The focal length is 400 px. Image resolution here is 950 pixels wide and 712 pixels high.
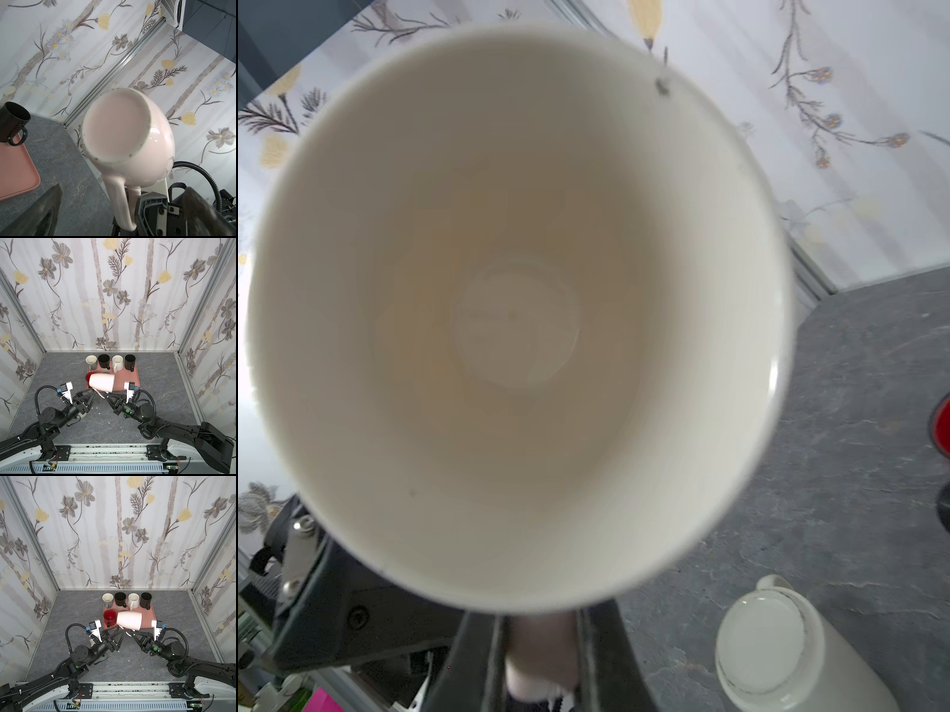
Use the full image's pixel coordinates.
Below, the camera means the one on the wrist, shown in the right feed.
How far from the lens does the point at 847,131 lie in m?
0.617

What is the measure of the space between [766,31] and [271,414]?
2.449 ft

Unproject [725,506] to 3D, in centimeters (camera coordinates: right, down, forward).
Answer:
(1.8, 2.0, 6.0)

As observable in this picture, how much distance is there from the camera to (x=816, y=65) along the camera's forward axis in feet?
1.906

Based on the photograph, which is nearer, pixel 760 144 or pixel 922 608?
pixel 922 608

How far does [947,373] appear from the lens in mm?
479

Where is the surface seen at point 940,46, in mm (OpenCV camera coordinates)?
(381, -325, 491)

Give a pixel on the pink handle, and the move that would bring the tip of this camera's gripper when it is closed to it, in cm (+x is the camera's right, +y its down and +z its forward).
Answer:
[540, 653], offset (0.4, -0.1, -2.7)

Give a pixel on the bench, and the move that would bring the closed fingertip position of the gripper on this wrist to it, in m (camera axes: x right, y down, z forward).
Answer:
(881, 344), offset (0.390, -0.062, 0.495)

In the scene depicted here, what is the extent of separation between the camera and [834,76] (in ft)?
1.897

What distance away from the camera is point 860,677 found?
28.8 cm

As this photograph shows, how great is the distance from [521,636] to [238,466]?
76.2cm

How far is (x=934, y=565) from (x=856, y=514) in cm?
8.0

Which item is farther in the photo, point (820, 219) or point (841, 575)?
point (820, 219)

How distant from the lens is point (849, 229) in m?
0.726

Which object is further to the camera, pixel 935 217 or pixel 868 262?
pixel 868 262

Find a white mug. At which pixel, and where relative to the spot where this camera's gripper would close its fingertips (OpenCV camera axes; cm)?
[777,647], offset (13.3, 13.6, 20.0)

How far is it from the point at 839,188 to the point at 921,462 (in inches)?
17.31

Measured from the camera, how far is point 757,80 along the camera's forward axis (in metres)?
0.644

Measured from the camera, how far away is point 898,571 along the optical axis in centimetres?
36.7
